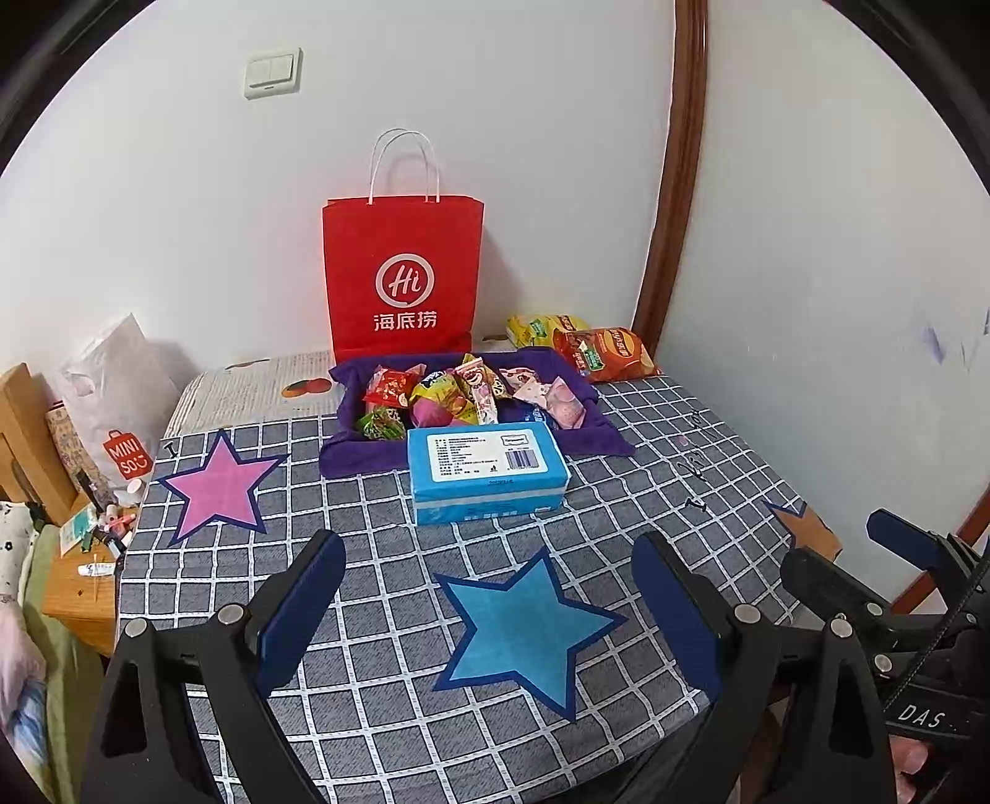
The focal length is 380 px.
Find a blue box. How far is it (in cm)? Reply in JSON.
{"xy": [489, 470], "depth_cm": 36.4}
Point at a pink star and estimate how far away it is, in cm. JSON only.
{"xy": [218, 490], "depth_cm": 36.4}
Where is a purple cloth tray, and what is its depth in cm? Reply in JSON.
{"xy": [348, 453], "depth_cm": 40.2}
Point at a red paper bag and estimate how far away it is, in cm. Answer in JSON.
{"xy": [400, 258], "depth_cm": 48.0}
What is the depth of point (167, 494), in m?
0.34
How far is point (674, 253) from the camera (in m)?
0.72
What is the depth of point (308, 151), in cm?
42.1
